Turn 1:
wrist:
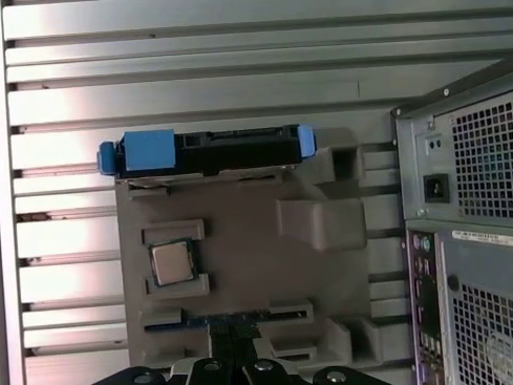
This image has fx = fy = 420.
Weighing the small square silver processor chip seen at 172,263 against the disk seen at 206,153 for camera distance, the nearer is the disk.
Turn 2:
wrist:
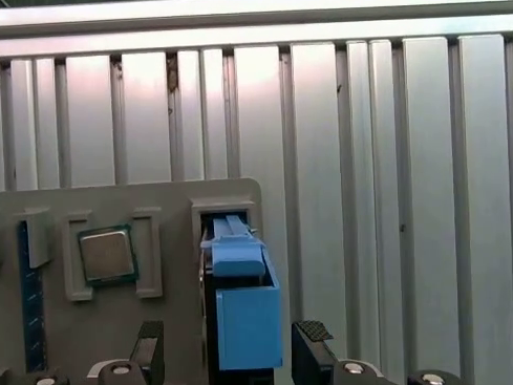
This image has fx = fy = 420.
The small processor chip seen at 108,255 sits 27.5 centimeters from the camera.
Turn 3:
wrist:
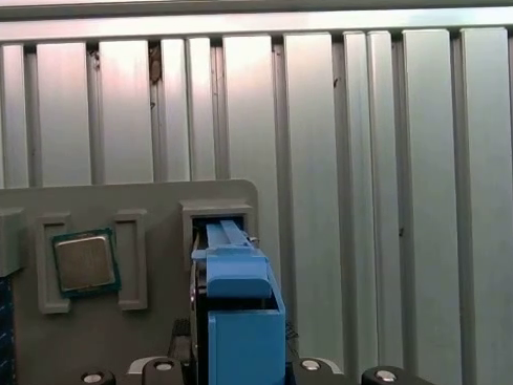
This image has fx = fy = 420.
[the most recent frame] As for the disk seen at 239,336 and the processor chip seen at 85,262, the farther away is the processor chip.
